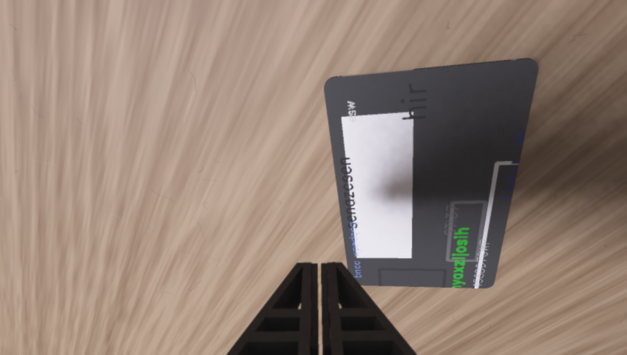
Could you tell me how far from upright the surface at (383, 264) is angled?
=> Approximately 90 degrees
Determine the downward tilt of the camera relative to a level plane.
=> Approximately 54 degrees
